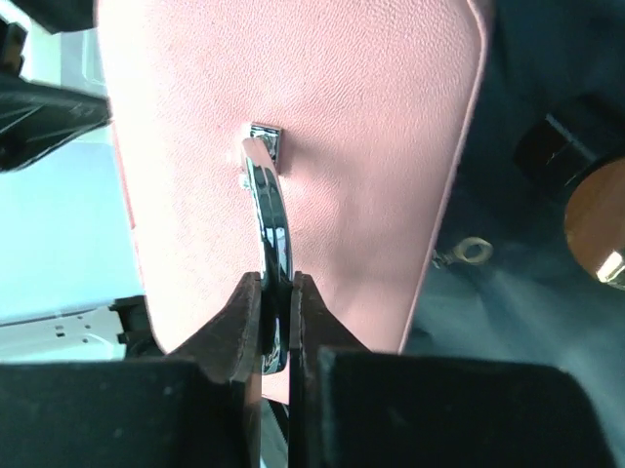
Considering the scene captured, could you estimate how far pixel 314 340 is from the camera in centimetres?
8.5

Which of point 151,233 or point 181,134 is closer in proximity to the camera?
point 181,134

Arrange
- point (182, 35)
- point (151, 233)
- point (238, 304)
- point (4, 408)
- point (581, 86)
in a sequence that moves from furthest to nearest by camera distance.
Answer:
point (581, 86)
point (151, 233)
point (182, 35)
point (238, 304)
point (4, 408)

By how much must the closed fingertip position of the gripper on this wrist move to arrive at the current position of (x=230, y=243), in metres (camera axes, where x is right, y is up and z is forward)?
(-0.013, 0.013, 0.017)

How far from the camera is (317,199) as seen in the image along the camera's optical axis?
0.151 metres

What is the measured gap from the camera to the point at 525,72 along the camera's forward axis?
235 millimetres

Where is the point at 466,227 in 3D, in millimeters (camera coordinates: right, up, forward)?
(92, 4, 262)

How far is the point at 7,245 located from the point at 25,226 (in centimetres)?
4.6

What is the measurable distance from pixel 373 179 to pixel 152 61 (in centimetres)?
8.4

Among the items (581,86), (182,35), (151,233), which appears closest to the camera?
(182,35)

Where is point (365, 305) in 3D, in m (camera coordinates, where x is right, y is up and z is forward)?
(0.021, -0.029, 0.174)

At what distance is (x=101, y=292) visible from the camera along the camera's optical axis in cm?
82.6

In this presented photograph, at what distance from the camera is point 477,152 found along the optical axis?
25.9 centimetres

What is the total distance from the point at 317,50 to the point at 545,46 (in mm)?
159

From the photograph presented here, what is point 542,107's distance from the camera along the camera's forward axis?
229 mm

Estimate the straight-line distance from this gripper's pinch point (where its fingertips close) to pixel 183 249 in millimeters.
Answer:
42

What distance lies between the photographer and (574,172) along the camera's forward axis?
0.627 feet

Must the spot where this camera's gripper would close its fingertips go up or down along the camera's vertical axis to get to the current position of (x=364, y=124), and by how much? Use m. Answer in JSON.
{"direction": "up", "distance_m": 0.053}

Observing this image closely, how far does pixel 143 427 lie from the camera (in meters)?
0.030

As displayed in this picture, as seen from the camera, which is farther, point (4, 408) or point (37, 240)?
point (37, 240)

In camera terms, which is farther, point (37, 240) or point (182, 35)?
point (37, 240)

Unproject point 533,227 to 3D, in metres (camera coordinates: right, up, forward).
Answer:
(0.117, 0.003, 0.232)

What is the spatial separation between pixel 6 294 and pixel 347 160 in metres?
0.817

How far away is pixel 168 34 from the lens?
12.8cm

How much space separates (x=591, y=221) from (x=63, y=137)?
25.1 cm

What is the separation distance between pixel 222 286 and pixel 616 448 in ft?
0.651

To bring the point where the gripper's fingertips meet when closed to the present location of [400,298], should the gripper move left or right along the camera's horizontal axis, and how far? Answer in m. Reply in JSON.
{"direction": "right", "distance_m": 0.055}
